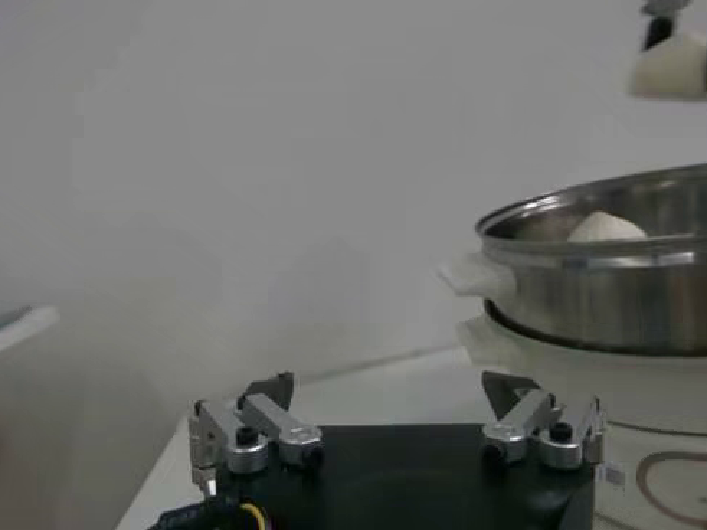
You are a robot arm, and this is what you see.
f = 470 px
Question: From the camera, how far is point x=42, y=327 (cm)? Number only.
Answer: 54.1

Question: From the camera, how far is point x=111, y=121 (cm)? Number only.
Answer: 63.8

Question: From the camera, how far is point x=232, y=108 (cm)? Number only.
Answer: 64.0

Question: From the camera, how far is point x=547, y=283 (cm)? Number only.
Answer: 31.6

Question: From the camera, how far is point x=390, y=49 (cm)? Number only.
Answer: 63.1

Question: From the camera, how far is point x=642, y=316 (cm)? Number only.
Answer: 27.6

